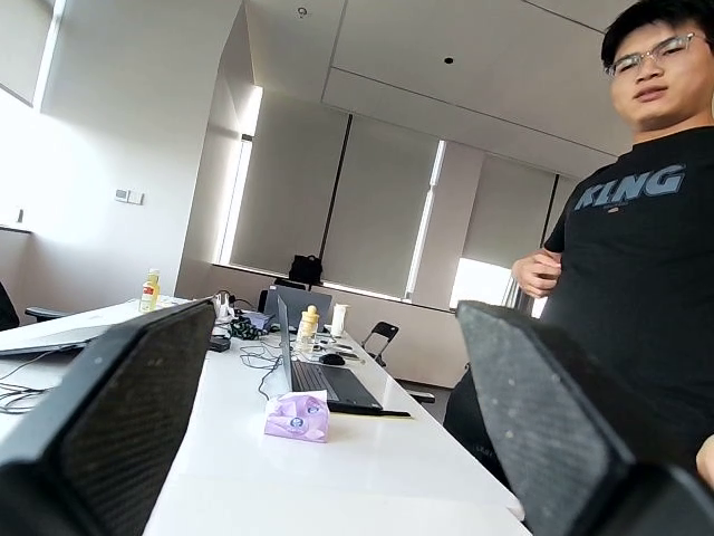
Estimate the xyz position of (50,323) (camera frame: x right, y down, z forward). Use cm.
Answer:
(-90.5, 10.7, 103.8)

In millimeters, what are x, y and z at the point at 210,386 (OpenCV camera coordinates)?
(-323, 236, 812)

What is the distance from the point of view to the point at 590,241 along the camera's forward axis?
0.700m

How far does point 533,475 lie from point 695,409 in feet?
2.255

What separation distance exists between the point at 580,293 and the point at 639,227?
154 mm

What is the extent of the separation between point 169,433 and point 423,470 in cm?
64.9

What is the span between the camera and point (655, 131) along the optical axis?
2.204ft

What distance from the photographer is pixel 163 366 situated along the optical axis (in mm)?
76

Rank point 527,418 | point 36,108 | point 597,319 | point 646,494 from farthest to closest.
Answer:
point 36,108, point 597,319, point 527,418, point 646,494

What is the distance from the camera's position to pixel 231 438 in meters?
0.599

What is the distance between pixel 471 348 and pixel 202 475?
1.720ft

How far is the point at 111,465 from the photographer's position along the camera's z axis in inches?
2.39

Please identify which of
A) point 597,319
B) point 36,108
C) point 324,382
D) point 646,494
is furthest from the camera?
point 36,108

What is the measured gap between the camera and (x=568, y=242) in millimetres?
761

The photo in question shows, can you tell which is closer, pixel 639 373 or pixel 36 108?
pixel 639 373

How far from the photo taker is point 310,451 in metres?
0.610

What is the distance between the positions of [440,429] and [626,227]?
0.587m

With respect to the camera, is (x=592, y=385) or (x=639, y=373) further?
(x=639, y=373)

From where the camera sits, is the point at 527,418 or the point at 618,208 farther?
the point at 618,208

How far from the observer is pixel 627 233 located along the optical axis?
63.4 cm

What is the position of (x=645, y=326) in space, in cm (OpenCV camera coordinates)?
(51.5, 6.6, 58.0)

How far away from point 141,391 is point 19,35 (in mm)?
2748

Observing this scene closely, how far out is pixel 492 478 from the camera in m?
0.650
